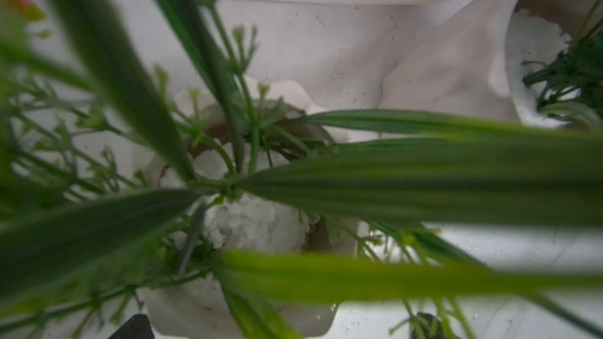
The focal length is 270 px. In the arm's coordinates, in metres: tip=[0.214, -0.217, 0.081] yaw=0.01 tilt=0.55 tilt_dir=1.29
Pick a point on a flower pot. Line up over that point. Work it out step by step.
Flower pot: pixel (451, 77)
Where the gripper would land: (255, 268)
Offset right in the image ≈ 0.083 m
Offset up in the image ≈ 0.092 m
Image right, in the arm's axes = (cos(yaw), sin(yaw)) = (cos(0.01), sin(0.01)) = (1.000, 0.010)
Image up, in the arm's axes = (-sin(yaw), cos(yaw)) = (-0.010, 1.000)
Move = offset right × image right + offset up × image up = 0.083 × (1.000, 0.010) + 0.092 × (-0.010, 1.000) = (0.082, 0.093) m
New position = tip + move = (0.214, -0.217) + (0.082, 0.093) = (0.296, -0.124) m
Distance to move = √(0.082² + 0.093²) = 0.124 m
Already lined up (within 0.02 m)? 0.124 ≥ 0.02, so no
